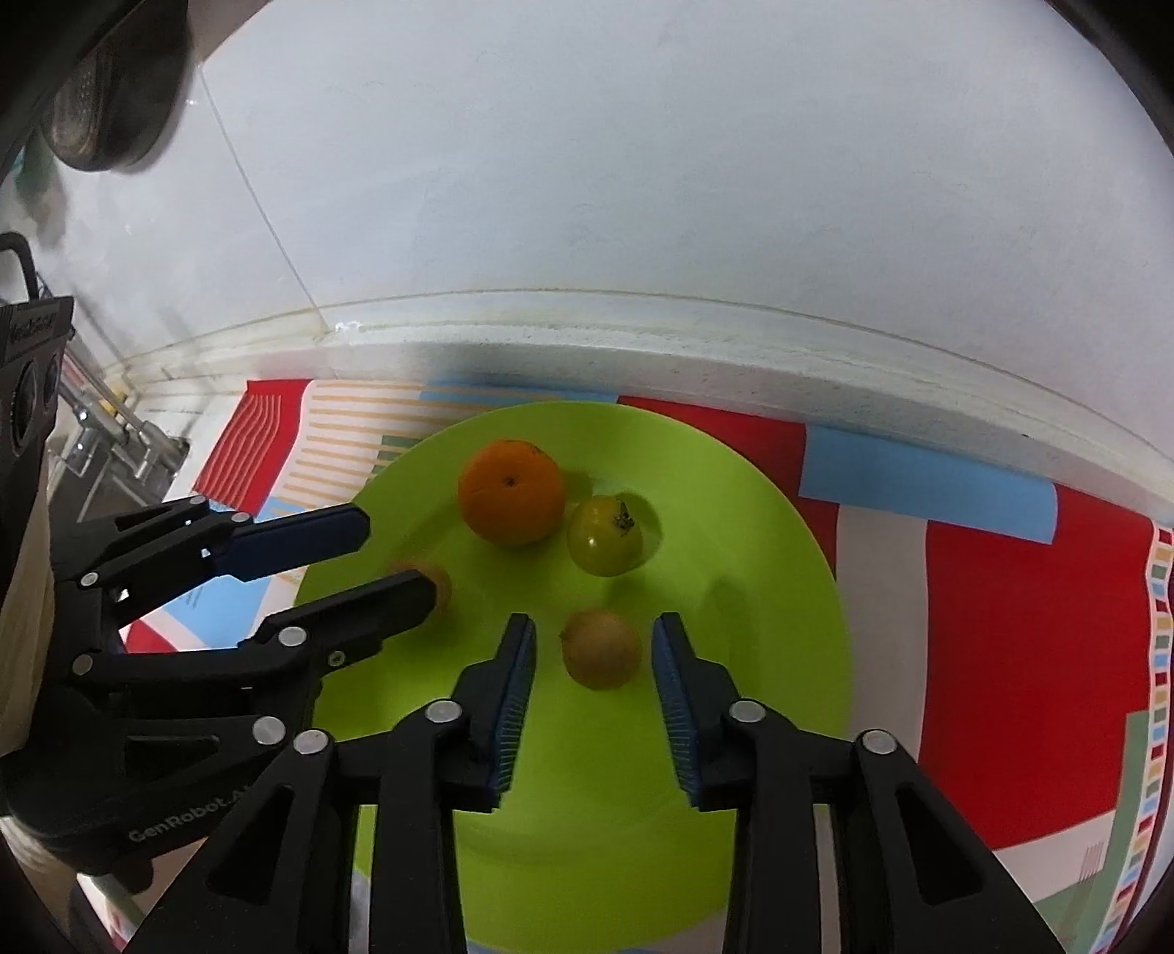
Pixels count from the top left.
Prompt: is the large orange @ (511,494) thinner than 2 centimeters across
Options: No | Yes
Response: No

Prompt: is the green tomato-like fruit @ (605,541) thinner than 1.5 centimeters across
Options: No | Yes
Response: No

